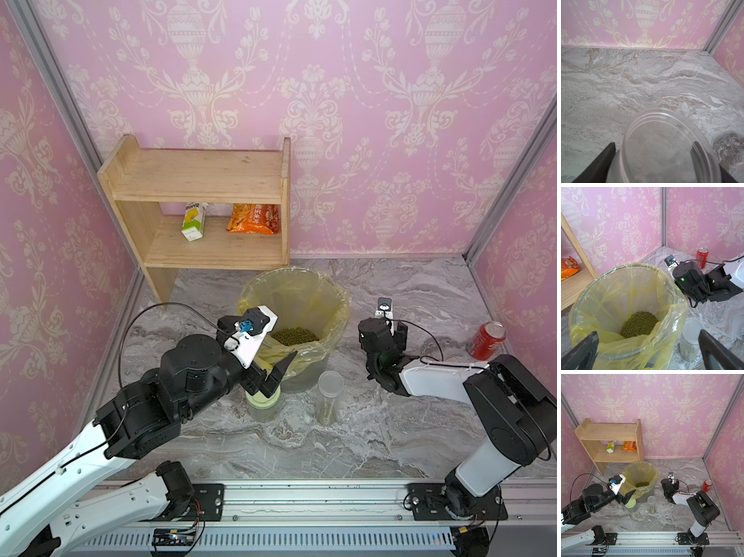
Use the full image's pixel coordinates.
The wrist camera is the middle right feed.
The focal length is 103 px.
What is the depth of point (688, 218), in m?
0.717
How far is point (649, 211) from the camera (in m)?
0.732
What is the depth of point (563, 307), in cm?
31.9
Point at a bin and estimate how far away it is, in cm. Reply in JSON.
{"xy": [624, 285], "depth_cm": 35.4}
